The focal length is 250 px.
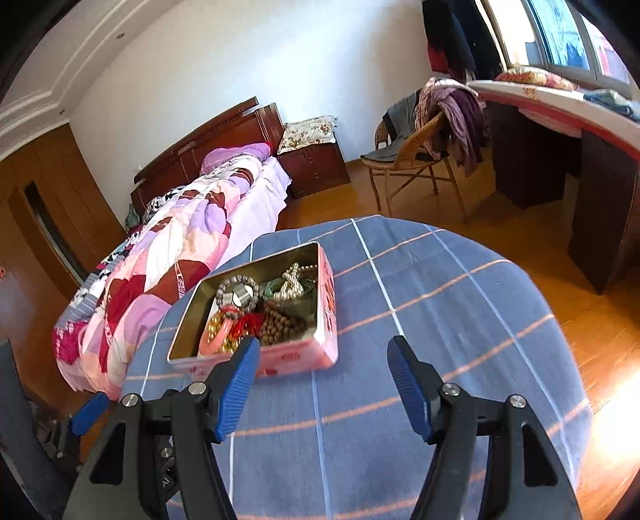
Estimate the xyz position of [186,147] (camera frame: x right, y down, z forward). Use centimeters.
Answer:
(-138.8, -130.0, 197.3)

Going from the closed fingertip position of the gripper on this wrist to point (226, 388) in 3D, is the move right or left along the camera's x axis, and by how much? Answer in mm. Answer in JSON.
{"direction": "left", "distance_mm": 36}

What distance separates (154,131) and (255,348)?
120.01 inches

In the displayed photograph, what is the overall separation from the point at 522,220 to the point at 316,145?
5.284 ft

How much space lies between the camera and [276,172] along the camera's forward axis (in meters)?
1.795

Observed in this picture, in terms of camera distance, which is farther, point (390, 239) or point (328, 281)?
point (390, 239)

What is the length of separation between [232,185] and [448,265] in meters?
1.266

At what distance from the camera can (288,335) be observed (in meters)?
0.255

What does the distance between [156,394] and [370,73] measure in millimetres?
2546

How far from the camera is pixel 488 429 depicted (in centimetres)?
5.8

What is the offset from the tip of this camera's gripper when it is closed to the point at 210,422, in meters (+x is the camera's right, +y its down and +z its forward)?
(-0.037, 0.011, -0.066)

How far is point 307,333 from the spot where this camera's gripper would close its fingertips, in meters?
0.132

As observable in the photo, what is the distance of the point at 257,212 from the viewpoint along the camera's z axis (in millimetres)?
1310

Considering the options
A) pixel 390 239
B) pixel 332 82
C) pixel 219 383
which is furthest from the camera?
pixel 332 82

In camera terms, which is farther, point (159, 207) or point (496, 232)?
point (159, 207)

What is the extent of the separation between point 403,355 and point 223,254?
0.903 m

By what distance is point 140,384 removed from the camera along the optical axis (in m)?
0.272

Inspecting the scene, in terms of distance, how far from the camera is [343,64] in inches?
63.39

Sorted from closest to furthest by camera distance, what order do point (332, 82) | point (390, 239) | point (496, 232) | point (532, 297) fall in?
point (532, 297), point (390, 239), point (496, 232), point (332, 82)

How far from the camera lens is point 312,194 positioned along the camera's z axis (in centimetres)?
211.8

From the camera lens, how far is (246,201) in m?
1.252

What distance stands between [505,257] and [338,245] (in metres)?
1.007

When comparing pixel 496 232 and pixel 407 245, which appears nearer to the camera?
pixel 407 245

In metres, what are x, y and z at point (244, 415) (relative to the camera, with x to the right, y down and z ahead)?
(-0.078, 0.140, 0.209)

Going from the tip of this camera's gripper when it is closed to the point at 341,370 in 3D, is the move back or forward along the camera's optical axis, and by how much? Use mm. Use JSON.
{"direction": "forward", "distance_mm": 86}

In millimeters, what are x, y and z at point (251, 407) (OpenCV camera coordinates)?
(-71, 133, 213)

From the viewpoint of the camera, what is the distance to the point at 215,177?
1.629m
